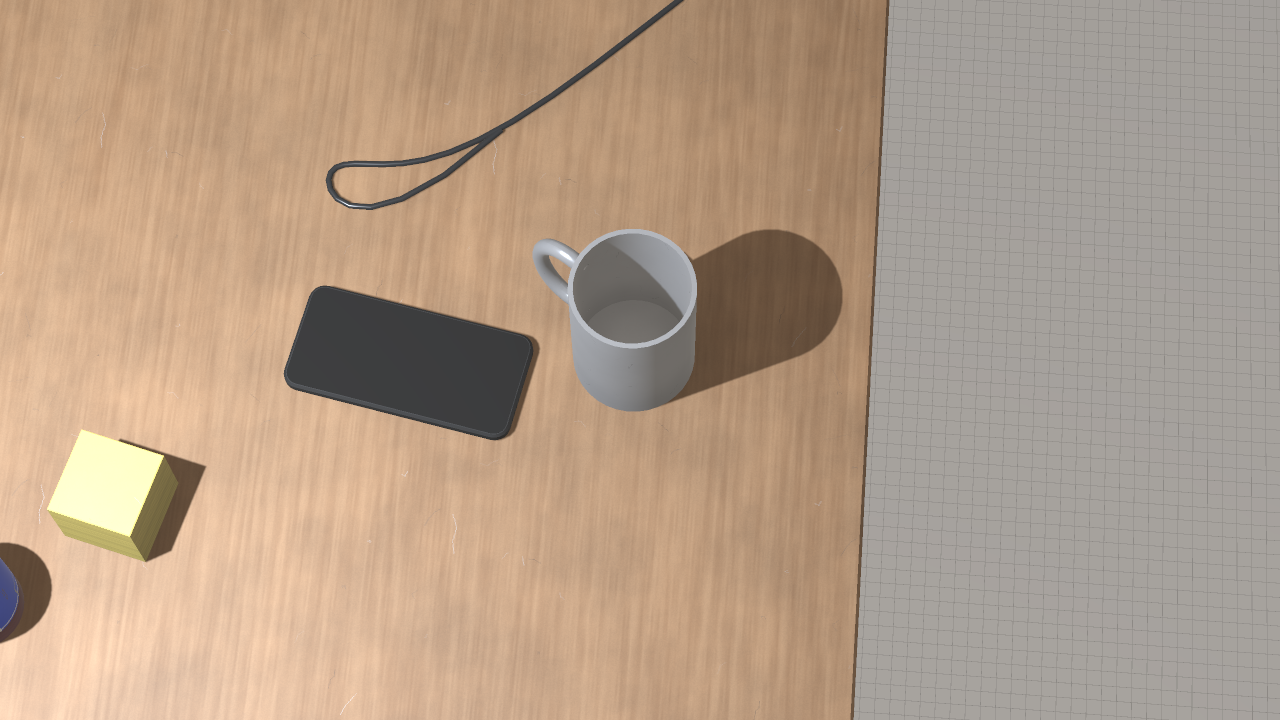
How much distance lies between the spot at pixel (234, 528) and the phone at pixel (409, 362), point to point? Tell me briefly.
Around 0.15 m, point to point.
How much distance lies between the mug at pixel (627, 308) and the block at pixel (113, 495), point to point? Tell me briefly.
Around 0.33 m, point to point.
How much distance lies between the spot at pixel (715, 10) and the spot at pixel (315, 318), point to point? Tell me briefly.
Around 0.33 m, point to point.
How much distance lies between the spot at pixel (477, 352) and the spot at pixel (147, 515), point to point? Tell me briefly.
Around 0.22 m, point to point.
